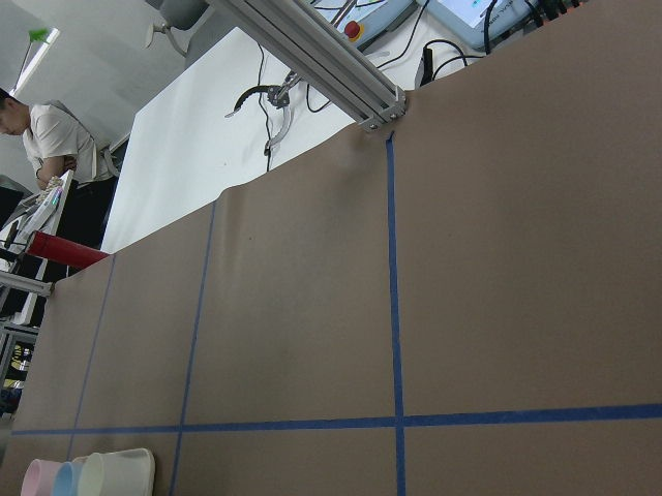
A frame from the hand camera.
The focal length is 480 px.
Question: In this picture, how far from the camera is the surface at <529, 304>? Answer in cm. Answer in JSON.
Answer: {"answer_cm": 42.8}

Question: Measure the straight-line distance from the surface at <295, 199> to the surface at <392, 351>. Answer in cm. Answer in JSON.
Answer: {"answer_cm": 30.1}

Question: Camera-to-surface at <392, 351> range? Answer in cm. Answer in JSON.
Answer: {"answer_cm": 51.1}

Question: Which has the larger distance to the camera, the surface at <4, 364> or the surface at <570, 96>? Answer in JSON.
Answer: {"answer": "surface at <4, 364>"}

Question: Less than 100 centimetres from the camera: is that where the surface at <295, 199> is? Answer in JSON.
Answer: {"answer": true}

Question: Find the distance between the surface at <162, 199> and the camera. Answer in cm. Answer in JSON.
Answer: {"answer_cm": 130.5}

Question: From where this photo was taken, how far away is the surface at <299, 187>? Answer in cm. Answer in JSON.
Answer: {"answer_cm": 71.9}

